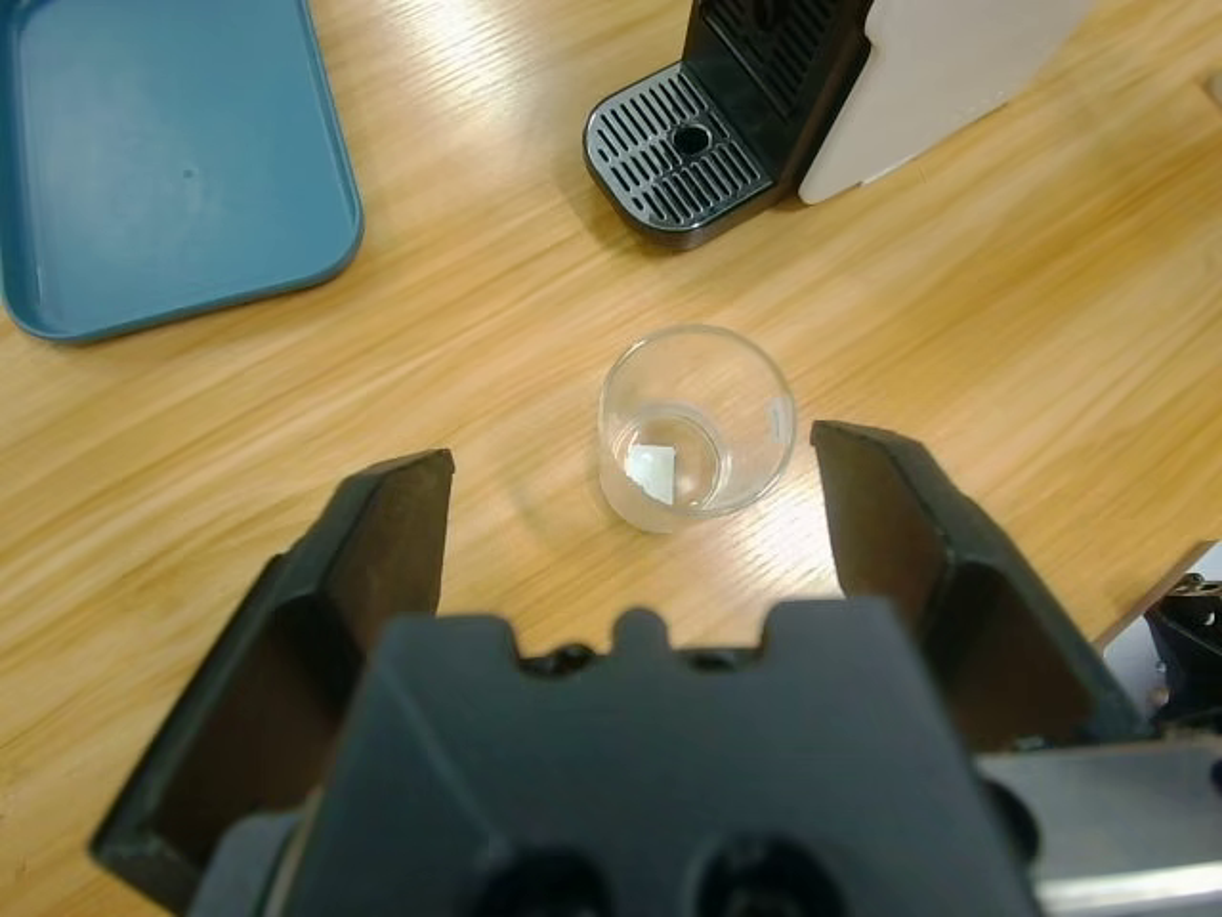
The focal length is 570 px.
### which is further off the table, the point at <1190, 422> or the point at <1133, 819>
point at <1133, 819>

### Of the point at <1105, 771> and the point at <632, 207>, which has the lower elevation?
point at <632, 207>

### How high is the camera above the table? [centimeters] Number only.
27.0

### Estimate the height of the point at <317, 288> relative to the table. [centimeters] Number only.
0.0

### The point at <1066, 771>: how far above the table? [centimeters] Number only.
22.0

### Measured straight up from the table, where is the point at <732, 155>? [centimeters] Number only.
2.4

